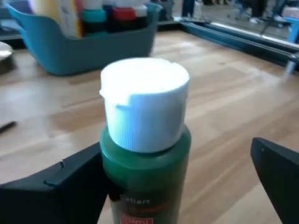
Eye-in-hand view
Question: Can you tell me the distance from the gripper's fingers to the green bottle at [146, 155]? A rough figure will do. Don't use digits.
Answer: Five centimetres

